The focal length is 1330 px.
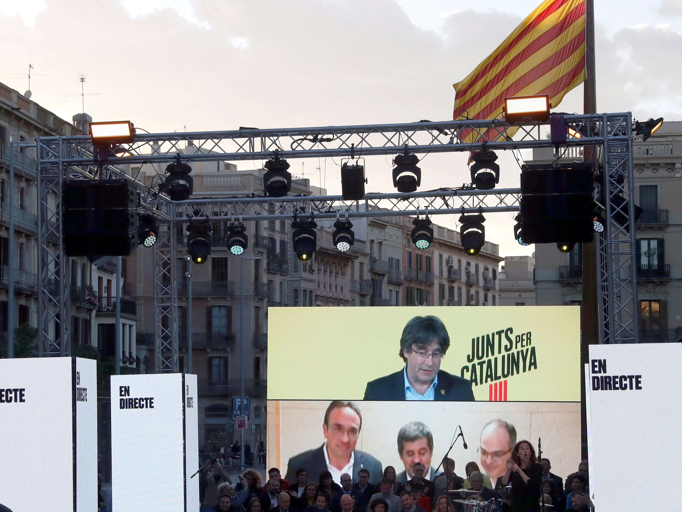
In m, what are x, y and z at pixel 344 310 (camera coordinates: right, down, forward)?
(0.07, 1.16, 28.50)

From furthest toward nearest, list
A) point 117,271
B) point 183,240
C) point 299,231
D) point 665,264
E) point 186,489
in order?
point 183,240 → point 665,264 → point 117,271 → point 299,231 → point 186,489

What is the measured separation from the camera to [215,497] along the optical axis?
72.5 feet

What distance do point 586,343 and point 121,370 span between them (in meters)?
38.9

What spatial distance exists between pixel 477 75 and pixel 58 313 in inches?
1485

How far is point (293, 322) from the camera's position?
2861 cm

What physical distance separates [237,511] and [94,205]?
5.28m

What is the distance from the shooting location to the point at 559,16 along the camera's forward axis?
76.8 feet

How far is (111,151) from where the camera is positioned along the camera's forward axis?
20.7 metres

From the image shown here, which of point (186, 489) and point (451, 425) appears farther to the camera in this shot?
point (451, 425)

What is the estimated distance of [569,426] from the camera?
27.1 m

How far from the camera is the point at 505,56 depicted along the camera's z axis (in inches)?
940

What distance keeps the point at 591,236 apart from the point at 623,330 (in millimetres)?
1574

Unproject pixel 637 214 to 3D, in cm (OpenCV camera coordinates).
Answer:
(453, -64, 2058)

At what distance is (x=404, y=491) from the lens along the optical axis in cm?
1788

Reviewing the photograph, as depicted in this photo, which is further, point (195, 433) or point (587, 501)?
point (195, 433)

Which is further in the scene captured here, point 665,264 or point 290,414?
point 665,264

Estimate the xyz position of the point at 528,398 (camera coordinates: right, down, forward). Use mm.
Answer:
(3859, 2937, 27560)

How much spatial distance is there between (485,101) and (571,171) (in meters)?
4.98

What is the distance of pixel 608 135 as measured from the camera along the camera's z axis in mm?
19479

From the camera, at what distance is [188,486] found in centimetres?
1967

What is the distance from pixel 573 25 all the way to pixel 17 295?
39.0 metres

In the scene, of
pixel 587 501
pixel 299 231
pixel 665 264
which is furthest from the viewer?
pixel 665 264
